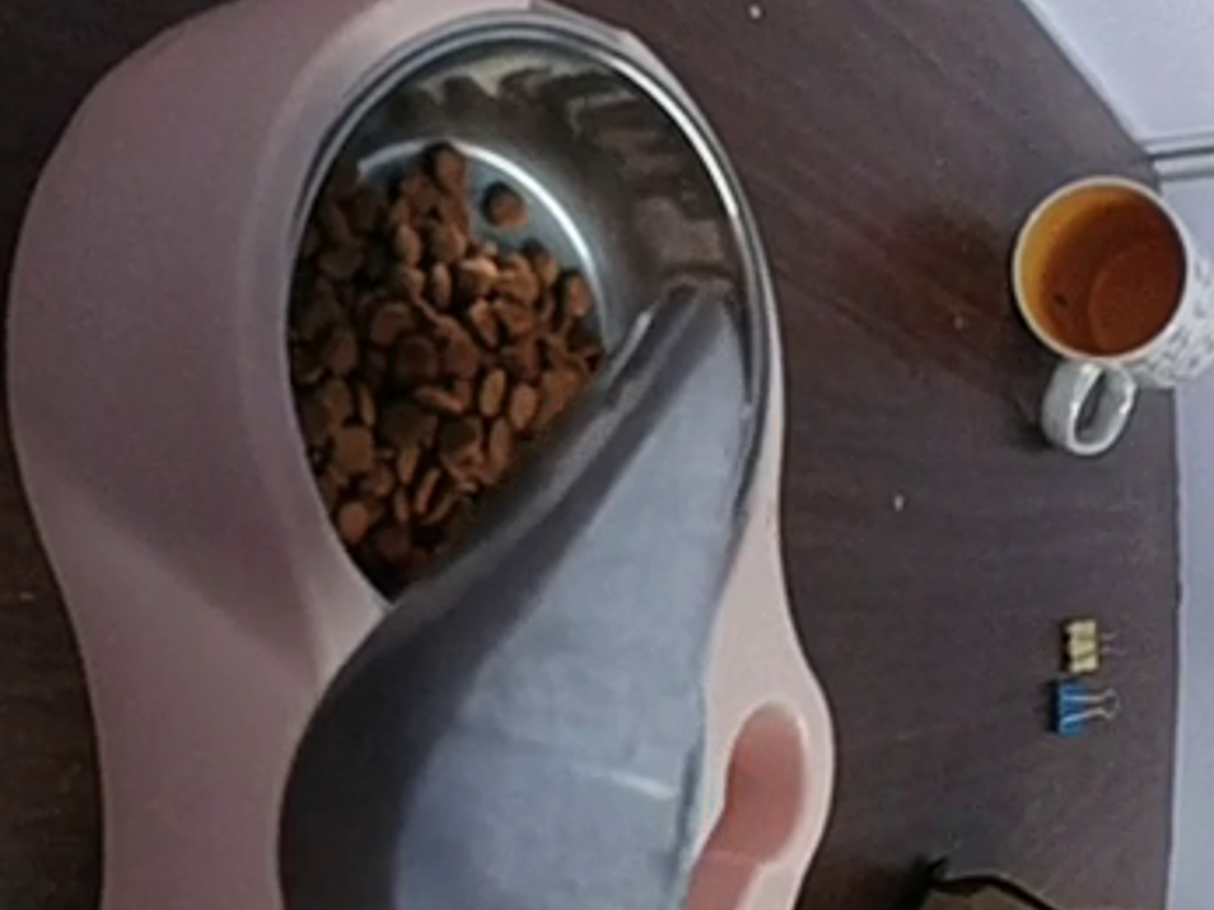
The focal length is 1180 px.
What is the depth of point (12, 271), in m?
0.167
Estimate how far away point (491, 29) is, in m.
0.182
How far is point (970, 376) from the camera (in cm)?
47.8
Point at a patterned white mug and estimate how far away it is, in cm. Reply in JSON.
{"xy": [1114, 288], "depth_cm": 52.7}
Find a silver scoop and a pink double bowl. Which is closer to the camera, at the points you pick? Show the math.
Silver scoop: at (495, 782), depth ≈ 8.6 cm
Pink double bowl: at (215, 589), depth ≈ 16.0 cm
Depths: 8.6 < 16.0
Answer: silver scoop
